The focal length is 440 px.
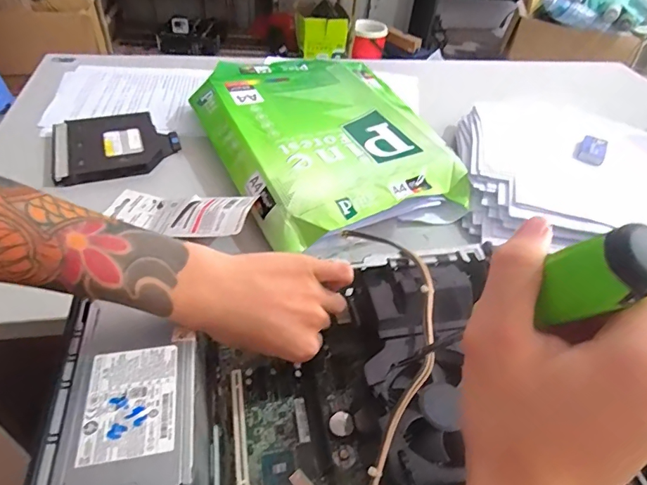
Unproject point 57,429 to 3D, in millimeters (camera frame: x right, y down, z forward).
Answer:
(-155, 109, 257)

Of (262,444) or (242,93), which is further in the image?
(242,93)

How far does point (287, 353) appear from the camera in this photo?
30.9 centimetres

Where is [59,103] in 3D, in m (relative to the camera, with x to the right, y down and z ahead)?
(-0.399, -0.210, 0.665)

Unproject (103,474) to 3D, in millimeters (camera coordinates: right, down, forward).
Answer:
(-119, 126, 239)

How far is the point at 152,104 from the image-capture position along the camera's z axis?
2.276 ft

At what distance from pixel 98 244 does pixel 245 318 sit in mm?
101

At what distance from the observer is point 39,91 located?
687 mm

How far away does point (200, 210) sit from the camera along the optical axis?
487 mm

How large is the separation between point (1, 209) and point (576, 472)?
0.288 meters

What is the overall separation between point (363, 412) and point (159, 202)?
34.1 centimetres

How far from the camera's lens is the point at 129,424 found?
0.258m

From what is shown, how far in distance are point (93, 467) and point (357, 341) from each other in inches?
9.16

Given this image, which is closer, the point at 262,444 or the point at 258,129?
the point at 262,444

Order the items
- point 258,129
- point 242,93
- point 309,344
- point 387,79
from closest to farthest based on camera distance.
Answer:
1. point 309,344
2. point 258,129
3. point 242,93
4. point 387,79

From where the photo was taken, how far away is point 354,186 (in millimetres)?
482

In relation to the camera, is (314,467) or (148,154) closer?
(314,467)

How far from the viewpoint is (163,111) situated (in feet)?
2.229

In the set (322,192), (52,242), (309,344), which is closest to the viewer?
(52,242)

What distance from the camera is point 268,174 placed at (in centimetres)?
49.2

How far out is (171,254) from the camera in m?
0.283

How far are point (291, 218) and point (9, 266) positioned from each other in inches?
10.35

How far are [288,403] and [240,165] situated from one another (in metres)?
0.287
